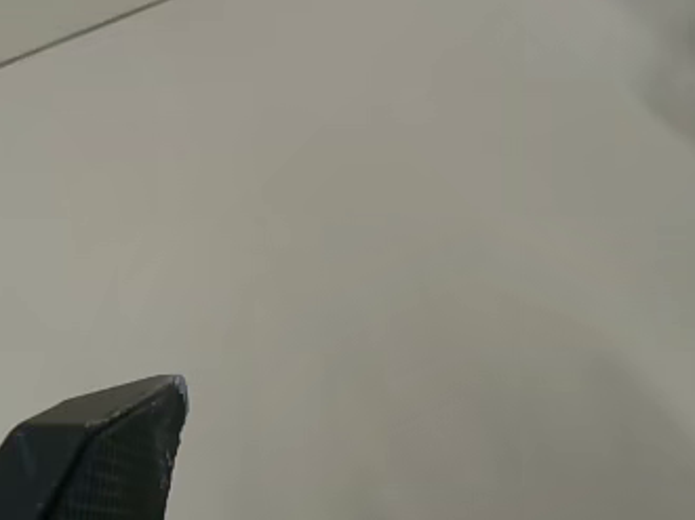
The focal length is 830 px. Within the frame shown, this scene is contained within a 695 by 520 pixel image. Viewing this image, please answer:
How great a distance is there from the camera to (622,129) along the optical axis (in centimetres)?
24.3

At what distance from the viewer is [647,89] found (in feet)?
0.82

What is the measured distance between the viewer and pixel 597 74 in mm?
258

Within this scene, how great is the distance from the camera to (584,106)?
0.25 meters

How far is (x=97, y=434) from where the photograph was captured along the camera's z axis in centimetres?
7.5

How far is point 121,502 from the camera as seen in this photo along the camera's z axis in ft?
0.26
